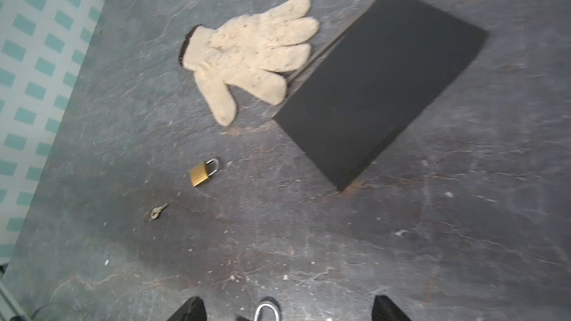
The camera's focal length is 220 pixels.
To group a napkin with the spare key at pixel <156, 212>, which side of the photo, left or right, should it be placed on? left
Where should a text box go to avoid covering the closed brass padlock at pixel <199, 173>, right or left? right
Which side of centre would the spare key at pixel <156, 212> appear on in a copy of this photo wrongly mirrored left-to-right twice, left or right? left
